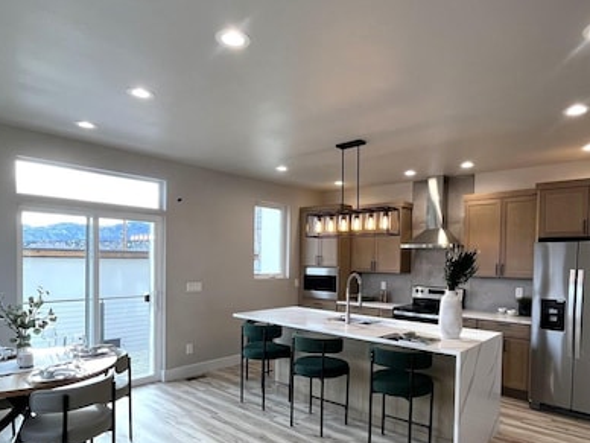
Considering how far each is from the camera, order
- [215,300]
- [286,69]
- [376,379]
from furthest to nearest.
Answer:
1. [215,300]
2. [376,379]
3. [286,69]

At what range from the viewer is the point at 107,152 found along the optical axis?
4.84 m

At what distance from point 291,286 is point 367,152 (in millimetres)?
3050

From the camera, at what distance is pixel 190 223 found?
18.1 feet

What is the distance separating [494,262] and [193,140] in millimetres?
3952

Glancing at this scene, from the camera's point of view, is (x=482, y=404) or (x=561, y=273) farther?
(x=561, y=273)

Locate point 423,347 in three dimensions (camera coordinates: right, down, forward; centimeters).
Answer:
(102, 100, 298)

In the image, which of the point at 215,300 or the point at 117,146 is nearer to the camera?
the point at 117,146

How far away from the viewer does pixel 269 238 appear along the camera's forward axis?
6.73m

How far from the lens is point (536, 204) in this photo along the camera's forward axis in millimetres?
4713

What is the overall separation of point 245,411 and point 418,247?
128 inches

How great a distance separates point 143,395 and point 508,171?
539 centimetres

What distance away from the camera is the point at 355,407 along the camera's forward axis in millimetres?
3862

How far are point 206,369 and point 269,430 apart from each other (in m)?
2.18

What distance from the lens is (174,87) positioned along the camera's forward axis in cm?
310

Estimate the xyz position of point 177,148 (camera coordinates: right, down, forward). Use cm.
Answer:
(-132, -80, 478)

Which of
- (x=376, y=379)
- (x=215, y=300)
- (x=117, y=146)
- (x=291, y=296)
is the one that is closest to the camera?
(x=376, y=379)

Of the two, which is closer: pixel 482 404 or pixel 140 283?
pixel 482 404

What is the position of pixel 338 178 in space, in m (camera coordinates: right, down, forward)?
(0.70, -0.62, 6.27)

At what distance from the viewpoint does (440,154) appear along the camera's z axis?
4.68m

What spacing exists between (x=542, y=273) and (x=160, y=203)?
4654 millimetres

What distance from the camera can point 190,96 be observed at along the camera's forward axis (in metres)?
3.26

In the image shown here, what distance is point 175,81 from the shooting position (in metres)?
3.00
